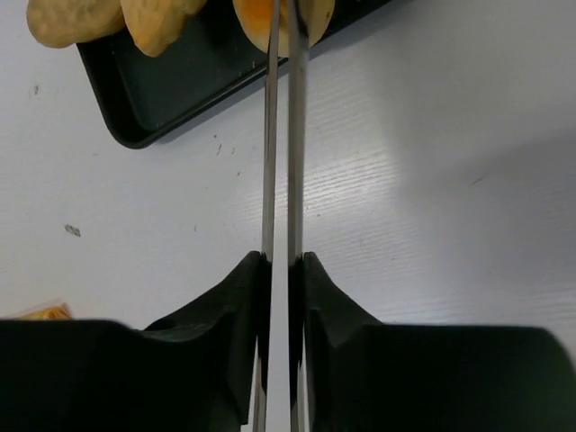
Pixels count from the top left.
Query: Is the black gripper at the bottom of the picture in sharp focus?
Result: No, the dark parts along the bottom edge look rather blurry.
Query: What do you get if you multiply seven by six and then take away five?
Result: Thirty-seven
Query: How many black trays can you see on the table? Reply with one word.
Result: One
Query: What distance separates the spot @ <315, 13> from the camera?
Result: around 18 centimeters
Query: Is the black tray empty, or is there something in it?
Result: It isn't empty; there are yellowish-orange items in it.
